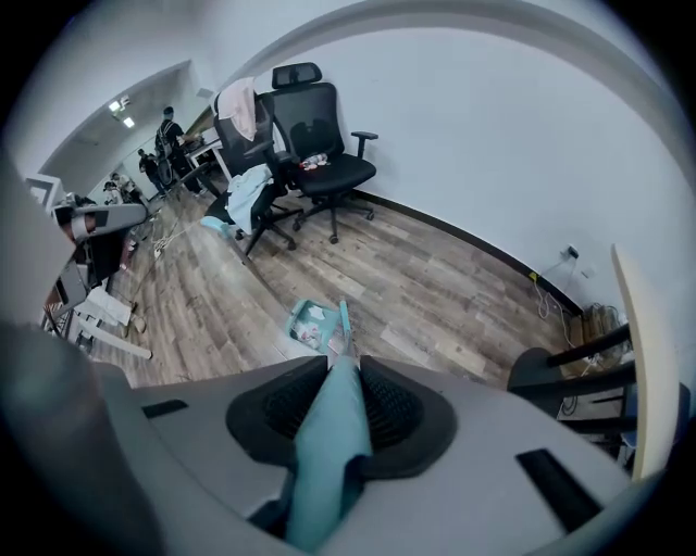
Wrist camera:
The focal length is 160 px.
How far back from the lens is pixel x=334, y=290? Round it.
about 40 in
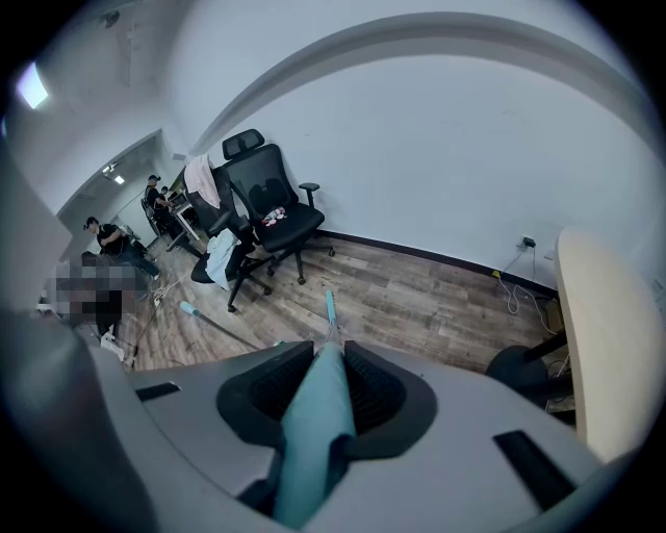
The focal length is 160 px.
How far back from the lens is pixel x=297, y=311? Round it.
about 46 in
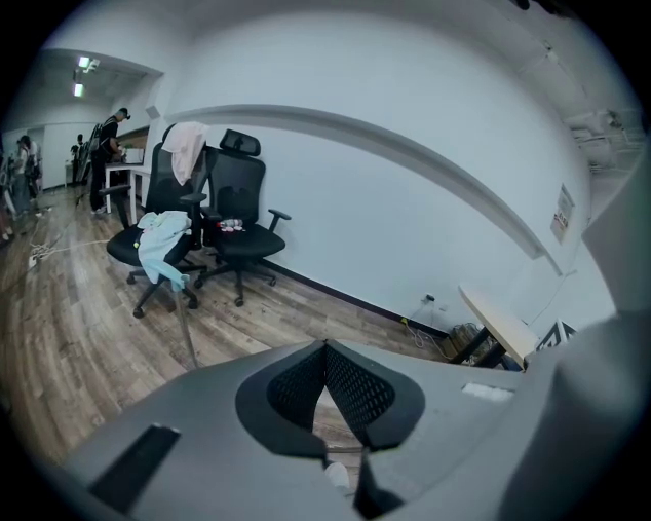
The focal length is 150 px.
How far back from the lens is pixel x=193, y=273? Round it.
about 43 in
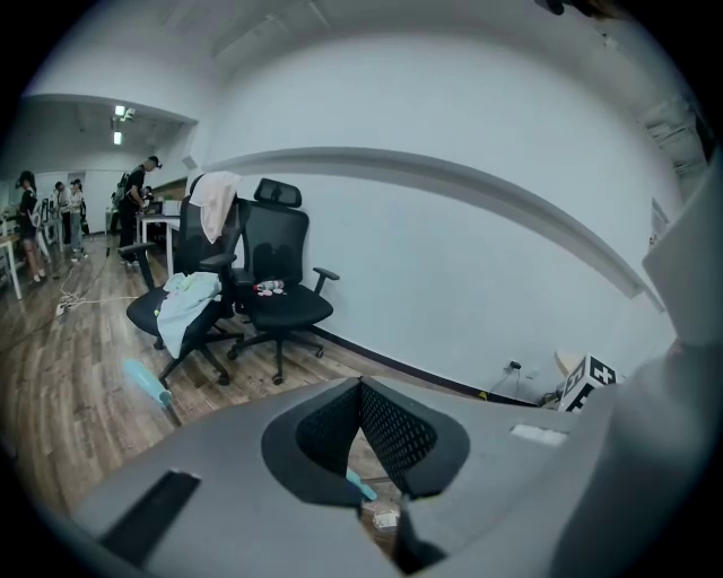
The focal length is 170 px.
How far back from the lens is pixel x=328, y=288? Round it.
about 54 in
